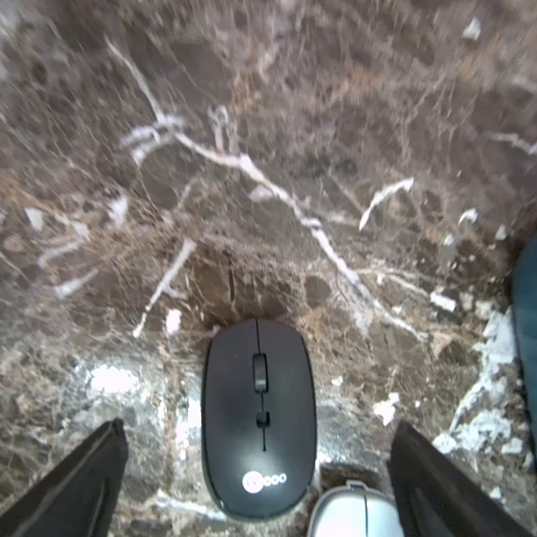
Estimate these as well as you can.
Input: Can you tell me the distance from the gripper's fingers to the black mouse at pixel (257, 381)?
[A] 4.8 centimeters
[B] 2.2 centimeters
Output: [A] 4.8 centimeters
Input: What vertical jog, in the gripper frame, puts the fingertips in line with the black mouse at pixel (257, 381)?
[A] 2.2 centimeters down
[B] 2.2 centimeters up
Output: [A] 2.2 centimeters down
